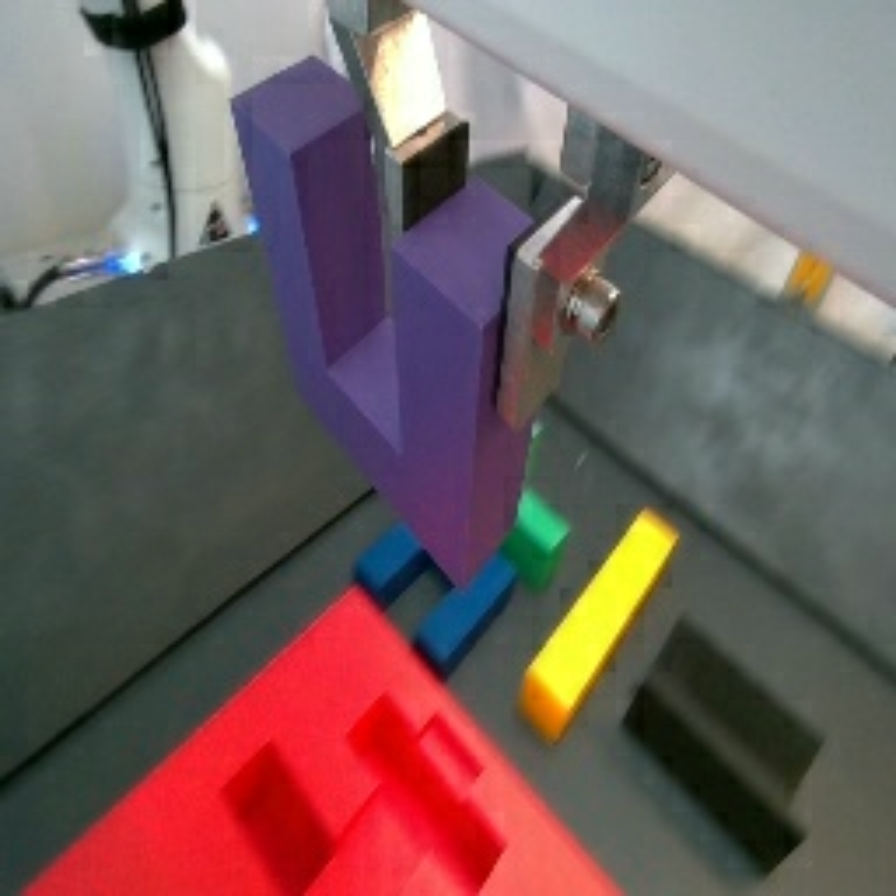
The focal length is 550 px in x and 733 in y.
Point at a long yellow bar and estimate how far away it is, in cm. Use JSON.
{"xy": [565, 670], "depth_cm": 41.6}
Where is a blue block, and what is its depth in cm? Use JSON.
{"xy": [449, 631], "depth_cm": 43.0}
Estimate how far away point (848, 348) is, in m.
0.565
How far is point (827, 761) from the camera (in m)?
0.446
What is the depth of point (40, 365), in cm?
36.9
